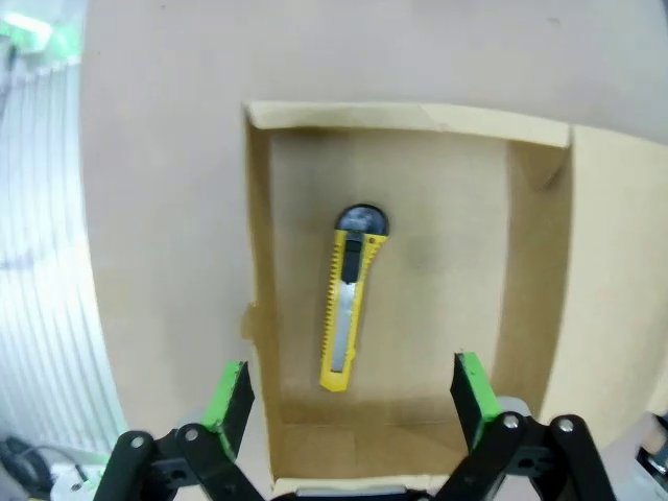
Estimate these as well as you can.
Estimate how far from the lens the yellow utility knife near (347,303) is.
27.0 centimetres
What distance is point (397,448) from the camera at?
26.2 centimetres
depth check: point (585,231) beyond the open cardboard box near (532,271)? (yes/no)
no
